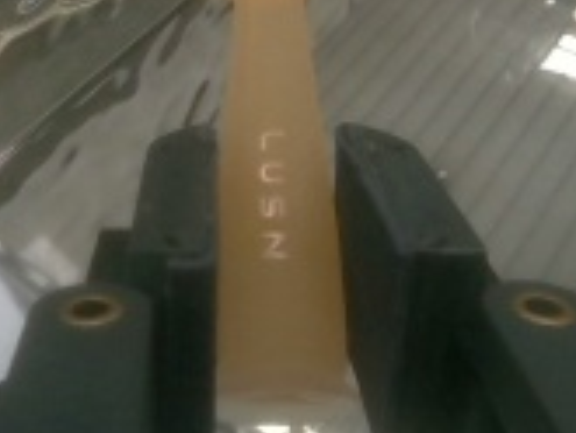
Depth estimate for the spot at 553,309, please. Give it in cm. approximately 7.1 centimeters
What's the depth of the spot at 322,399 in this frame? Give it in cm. approximately 7.9 centimeters
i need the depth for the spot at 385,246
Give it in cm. approximately 7.5 centimeters
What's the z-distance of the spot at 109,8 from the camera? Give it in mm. approximately 275 millimeters
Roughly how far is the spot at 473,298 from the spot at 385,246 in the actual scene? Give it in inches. approximately 0.4 inches
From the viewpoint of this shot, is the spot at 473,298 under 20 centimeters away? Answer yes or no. yes
